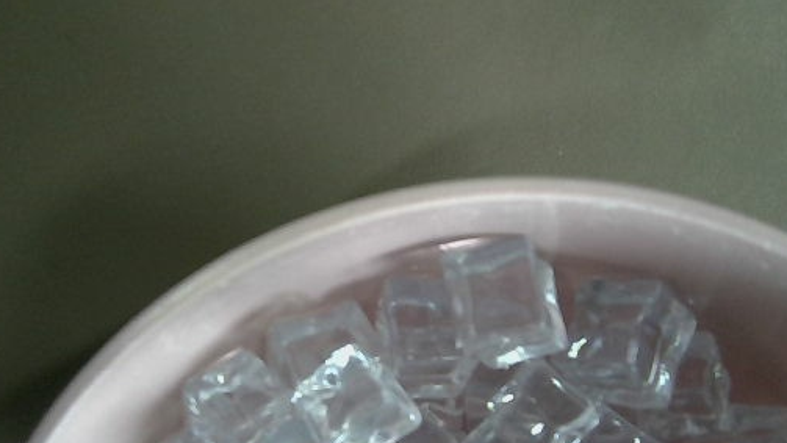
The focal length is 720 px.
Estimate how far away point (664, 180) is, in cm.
20.8
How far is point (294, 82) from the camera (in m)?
0.209
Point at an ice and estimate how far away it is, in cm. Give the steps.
Position in the image: (507, 310)
Opposite edges: (490, 239), (520, 361)
Size in the image = √((520 - 490)² + (361 - 239)²) = 126 px
Actual size ≈ 2.8 cm
Distance from the camera = focal length × actual size / size in the image = 720 × 2.8 / 126 = 16.0 cm
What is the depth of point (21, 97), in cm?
21.3
